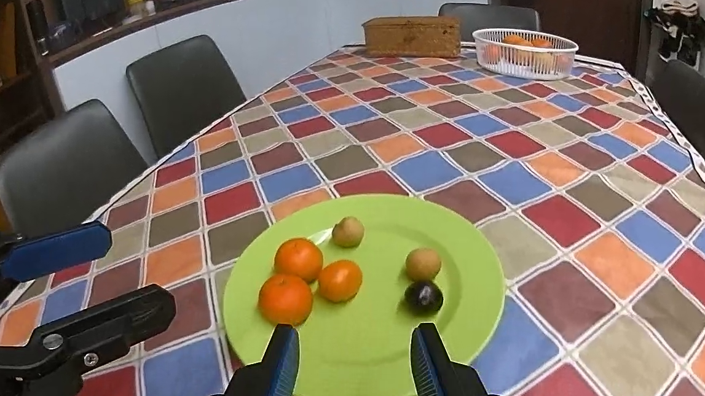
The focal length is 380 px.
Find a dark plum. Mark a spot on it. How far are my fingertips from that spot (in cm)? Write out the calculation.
Where the fingertips would meet: pixel (358, 336), depth ≈ 12.9 cm
Dark plum: pixel (423, 296), depth ≈ 26.5 cm
Ahead = object depth - fingertip depth = 26.5 - 12.9 = 13.6 cm
Right of the fingertips ≈ 4.8 cm
Down from the fingertips ≈ 1.0 cm
Total distance = sqrt(ahead^2 + right^2 + down^2) = sqrt(13.6^2 + 4.8^2 + 1.0^2) = 14.5 cm
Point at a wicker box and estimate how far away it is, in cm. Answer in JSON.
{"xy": [412, 35], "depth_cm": 88.8}
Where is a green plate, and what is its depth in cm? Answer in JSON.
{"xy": [367, 361], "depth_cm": 24.8}
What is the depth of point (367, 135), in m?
0.546
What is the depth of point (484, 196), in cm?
39.5
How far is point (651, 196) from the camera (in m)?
0.362
